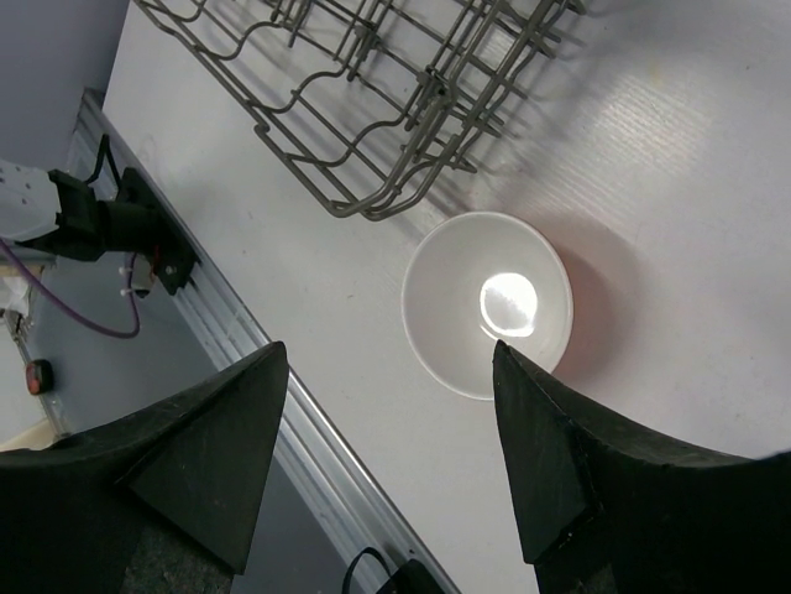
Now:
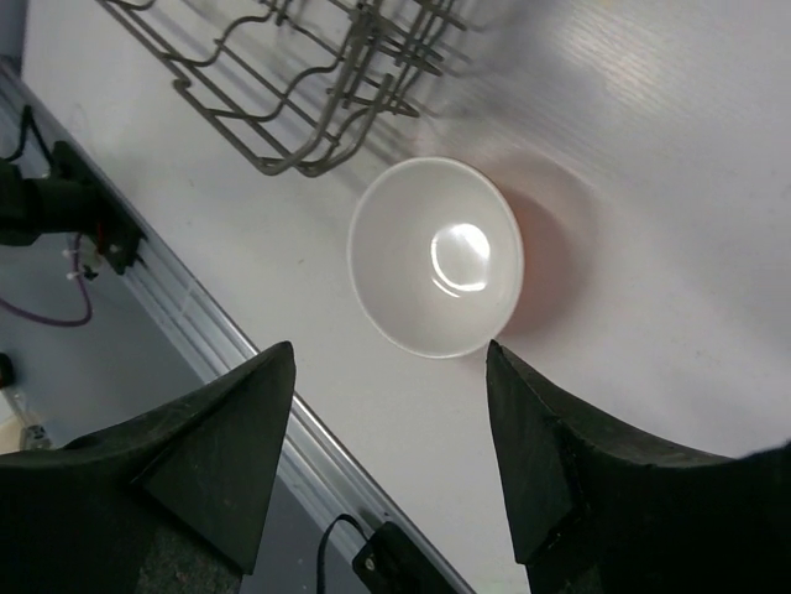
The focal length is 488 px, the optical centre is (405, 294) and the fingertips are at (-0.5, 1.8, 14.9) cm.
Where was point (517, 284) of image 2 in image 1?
[565, 334]
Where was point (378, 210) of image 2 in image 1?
[435, 257]
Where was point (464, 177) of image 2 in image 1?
[518, 232]
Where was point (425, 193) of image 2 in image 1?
[480, 244]
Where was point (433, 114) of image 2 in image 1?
[489, 171]
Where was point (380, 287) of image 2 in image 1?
[430, 327]
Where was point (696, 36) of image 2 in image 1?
[744, 120]
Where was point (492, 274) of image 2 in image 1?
[538, 322]
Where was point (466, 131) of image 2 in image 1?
[521, 189]
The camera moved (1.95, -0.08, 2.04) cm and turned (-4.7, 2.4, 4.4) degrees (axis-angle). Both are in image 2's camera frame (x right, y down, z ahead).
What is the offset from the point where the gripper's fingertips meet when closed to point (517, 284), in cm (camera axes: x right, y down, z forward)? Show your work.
Match in image 1: (565, 334)
Lens distortion: small
Without the rotation = (565, 334) rotated by (4.7, -2.4, -4.4) degrees = (543, 282)
Shift in x = 543 - 517 = 26 px
Pixels from centre = 543 - 405 = 138 px
Depth = (focal length * move right - pixels from centre * move ahead) / shift = (488 * 1.95 - 138 * 2.04) / 26 = (951.6 - 281.52) / 26 = 670.08 / 26 = 25.8 cm
Right of the camera = (x - centre x) * depth / focal length = (517 - 405) * 25.8 / 488 = 5.9 cm
Down from the camera = (y - centre y) * depth / focal length = (284 - 294) * 25.8 / 488 = -0.5 cm
From the fingertips = (right, down, depth) - fingertips = (5.9, -0.5, 25.8) - (-0.5, 1.8, 14.9) = (6.4, -2.3, 10.9) cm
Would the fingertips close on that exact spot? no
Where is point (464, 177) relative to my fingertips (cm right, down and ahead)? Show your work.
Match in image 1: (518, 232)
Lens distortion: small
Without the rotation = (518, 232) rotated by (4.7, -2.4, -4.4) degrees = (492, 184)
Shift in x = 492 - 464 = 28 px
Pixels from centre = 492 - 405 = 87 px
Depth = (focal length * move right - pixels from centre * move ahead) / shift = (488 * 1.95 - 87 * 2.04) / 28 = (951.6 - 177.48) / 28 = 774.12 / 28 = 27.6 cm
Right of the camera = (x - centre x) * depth / focal length = (464 - 405) * 27.6 / 488 = 3.3 cm
Down from the camera = (y - centre y) * depth / focal length = (177 - 294) * 27.6 / 488 = -6.6 cm
From the fingertips = (right, down, depth) - fingertips = (3.3, -6.6, 27.6) - (-0.5, 1.8, 14.9) = (3.8, -8.4, 12.7) cm
Would the fingertips close on that exact spot? no
